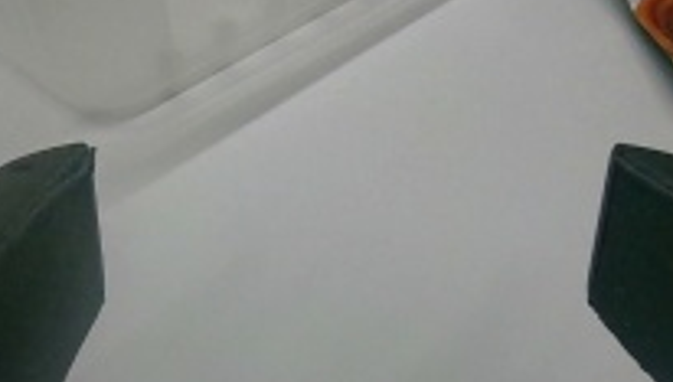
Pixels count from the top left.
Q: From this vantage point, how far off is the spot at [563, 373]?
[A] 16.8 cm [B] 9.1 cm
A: A
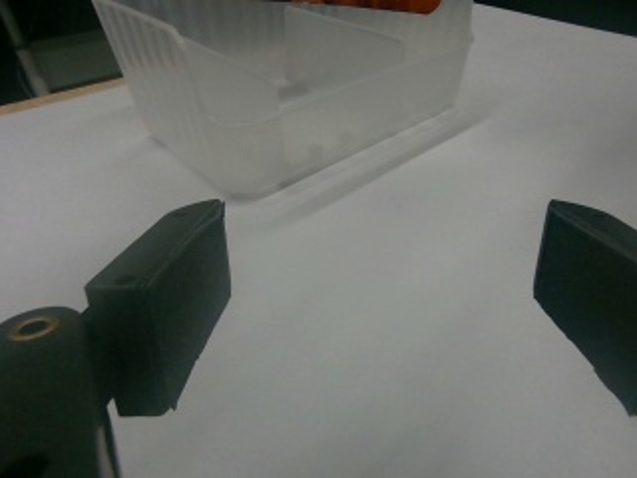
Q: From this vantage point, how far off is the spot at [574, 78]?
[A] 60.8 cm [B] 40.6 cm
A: B
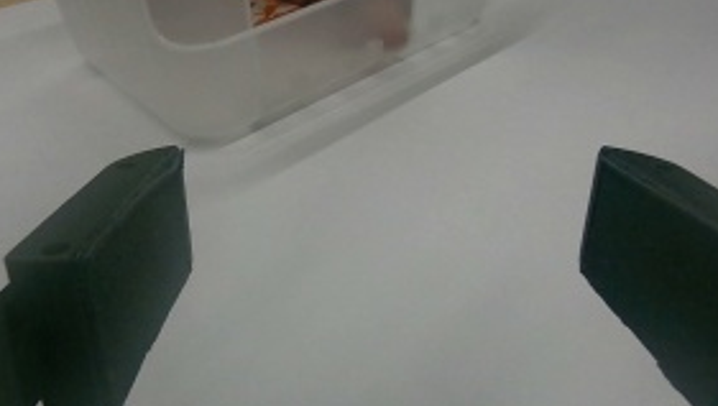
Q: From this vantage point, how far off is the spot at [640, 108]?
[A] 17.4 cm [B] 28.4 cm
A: B
